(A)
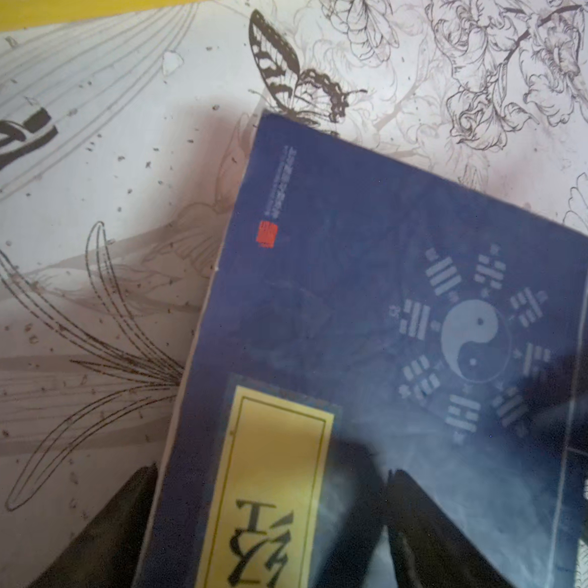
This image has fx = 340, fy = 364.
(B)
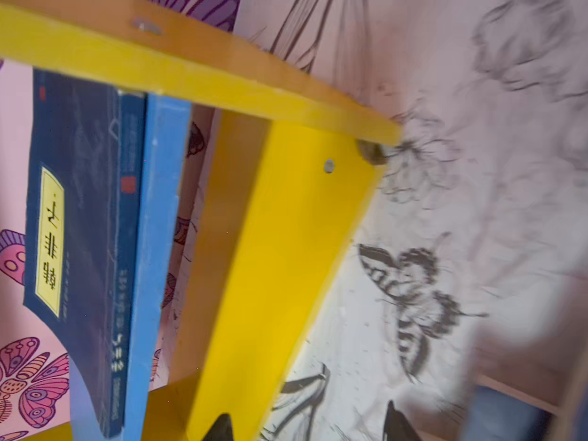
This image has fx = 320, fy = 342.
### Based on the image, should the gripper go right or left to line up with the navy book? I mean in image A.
Right

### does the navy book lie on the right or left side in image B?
Left

